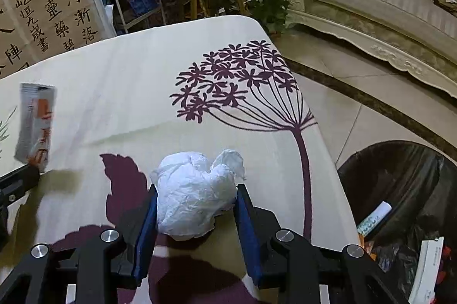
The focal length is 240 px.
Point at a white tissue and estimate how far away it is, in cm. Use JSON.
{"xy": [194, 192], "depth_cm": 9.7}
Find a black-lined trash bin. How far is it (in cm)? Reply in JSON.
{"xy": [379, 166], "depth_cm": 23.0}
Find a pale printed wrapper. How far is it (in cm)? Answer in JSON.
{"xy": [37, 98], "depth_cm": 14.4}
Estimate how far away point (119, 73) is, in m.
0.243
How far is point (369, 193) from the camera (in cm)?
24.4
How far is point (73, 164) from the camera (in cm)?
17.1
